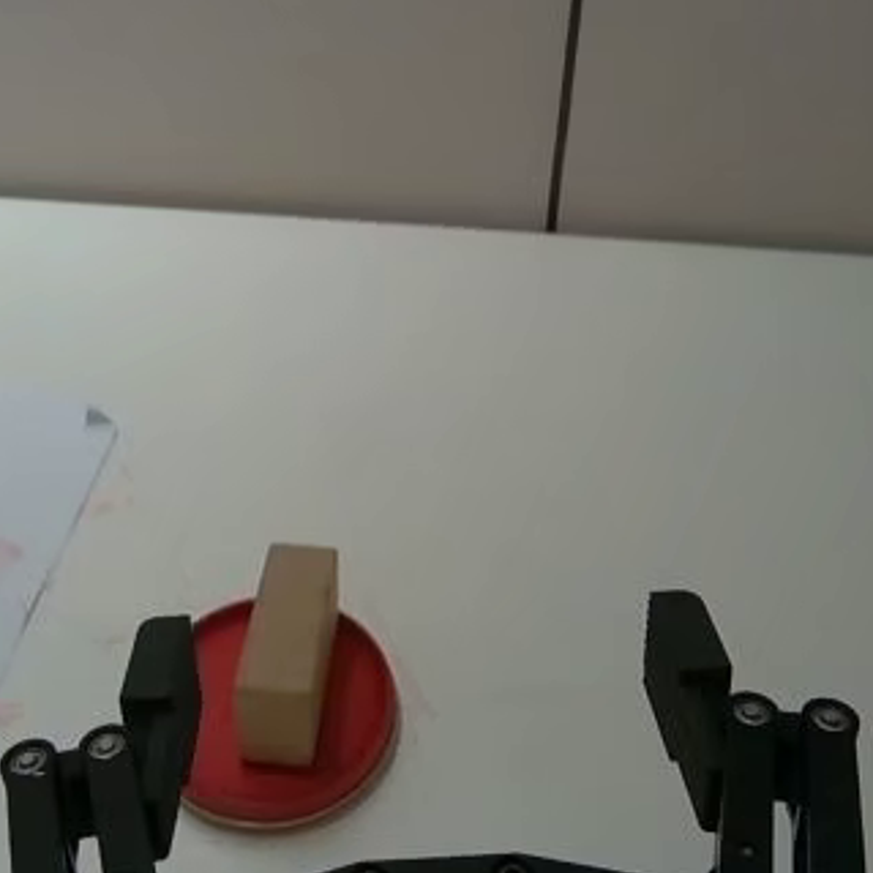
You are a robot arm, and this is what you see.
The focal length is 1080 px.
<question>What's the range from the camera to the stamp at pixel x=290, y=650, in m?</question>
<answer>0.256 m</answer>
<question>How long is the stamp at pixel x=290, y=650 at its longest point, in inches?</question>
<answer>2.1 in</answer>
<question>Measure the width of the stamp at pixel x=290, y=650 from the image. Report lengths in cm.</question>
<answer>2.0 cm</answer>
